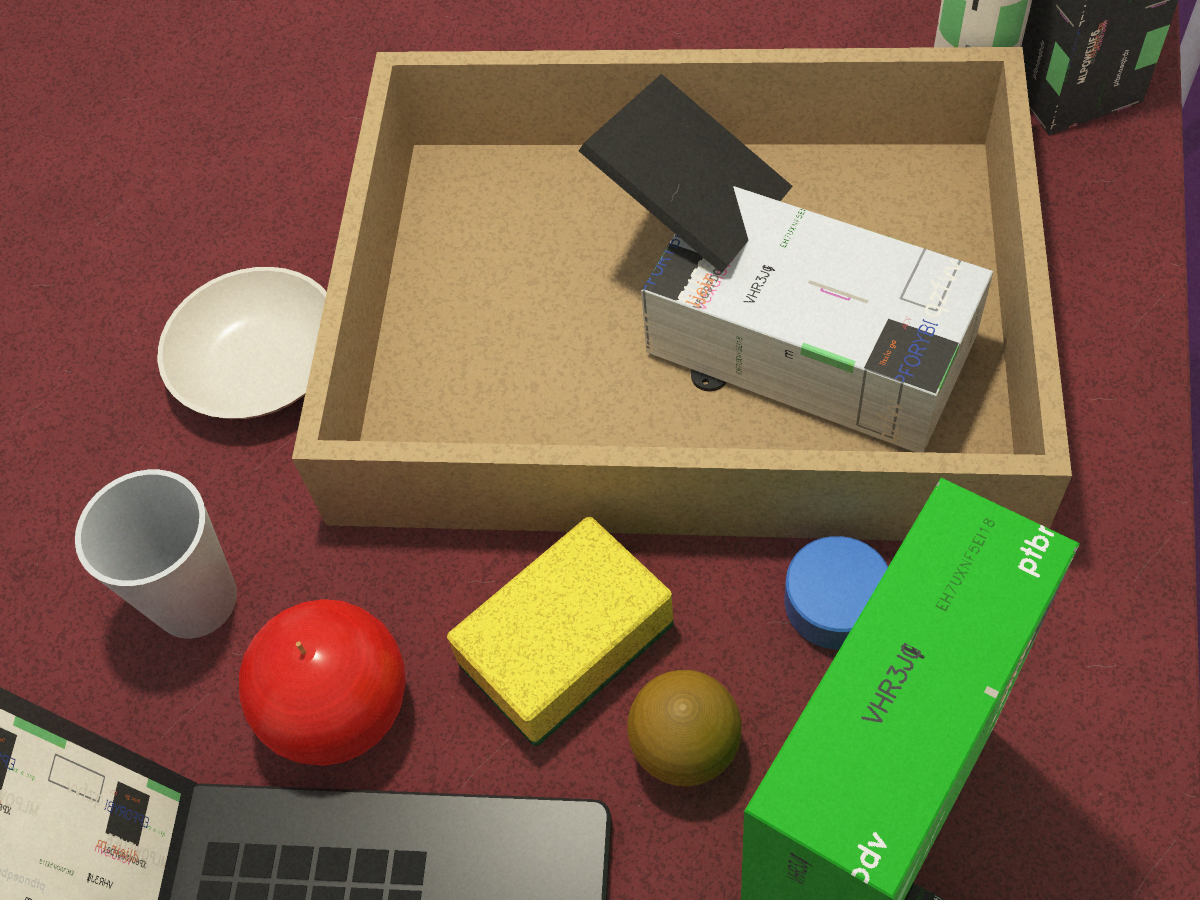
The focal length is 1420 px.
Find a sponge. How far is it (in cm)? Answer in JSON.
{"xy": [562, 629], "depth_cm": 72.3}
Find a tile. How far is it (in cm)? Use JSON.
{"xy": [683, 169], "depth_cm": 81.3}
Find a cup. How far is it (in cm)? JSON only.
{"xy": [150, 542], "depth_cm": 77.2}
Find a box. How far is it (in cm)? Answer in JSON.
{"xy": [904, 706], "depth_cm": 51.4}
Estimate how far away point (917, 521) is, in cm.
55.2
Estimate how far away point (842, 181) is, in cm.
90.9
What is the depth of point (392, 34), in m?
1.015
